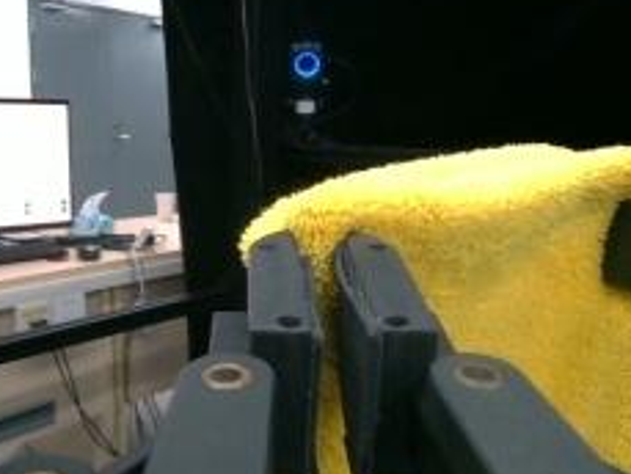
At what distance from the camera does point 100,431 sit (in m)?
1.50

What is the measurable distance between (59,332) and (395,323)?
1087mm

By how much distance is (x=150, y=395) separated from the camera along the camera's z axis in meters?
1.60

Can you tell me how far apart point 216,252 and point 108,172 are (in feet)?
12.04

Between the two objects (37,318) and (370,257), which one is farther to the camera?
(37,318)

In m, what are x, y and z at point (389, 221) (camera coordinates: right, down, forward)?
(0.014, -0.003, 0.120)

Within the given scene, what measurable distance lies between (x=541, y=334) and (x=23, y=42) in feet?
13.69

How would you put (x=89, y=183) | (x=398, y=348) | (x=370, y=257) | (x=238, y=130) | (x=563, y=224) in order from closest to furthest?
(x=398, y=348) < (x=370, y=257) < (x=563, y=224) < (x=238, y=130) < (x=89, y=183)

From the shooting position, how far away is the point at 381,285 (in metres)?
0.09

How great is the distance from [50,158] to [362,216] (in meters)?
1.66

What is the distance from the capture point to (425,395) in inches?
2.99

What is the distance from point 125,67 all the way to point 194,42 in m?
3.77

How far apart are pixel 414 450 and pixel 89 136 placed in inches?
189.87

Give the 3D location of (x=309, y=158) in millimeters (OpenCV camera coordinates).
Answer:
(-16, -177, 1363)

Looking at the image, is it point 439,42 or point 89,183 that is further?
point 89,183

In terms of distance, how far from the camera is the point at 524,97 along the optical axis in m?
1.09

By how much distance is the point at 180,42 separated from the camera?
121.3 centimetres

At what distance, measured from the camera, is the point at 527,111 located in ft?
3.58

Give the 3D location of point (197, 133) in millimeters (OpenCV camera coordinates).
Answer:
(-256, -221, 1266)

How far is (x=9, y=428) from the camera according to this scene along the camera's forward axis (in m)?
1.33

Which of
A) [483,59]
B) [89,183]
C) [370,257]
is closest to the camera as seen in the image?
[370,257]

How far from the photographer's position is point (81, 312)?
4.590ft
